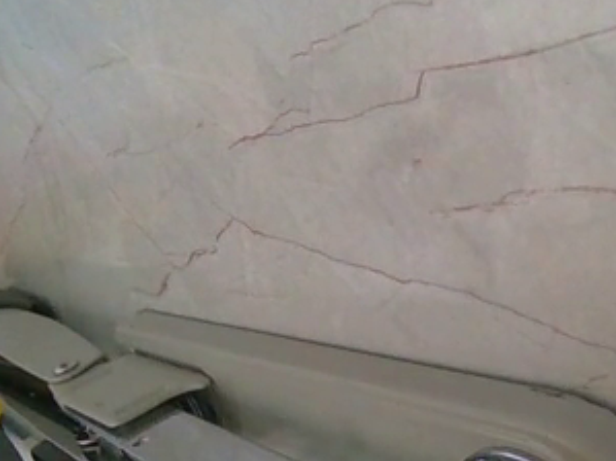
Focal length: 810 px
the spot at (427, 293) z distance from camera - 4.5 inches
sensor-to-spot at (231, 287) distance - 6.5 inches
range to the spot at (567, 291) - 3.7 inches
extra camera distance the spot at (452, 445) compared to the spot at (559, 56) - 1.0 inches
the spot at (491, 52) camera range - 3.5 inches
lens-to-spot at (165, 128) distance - 6.3 inches
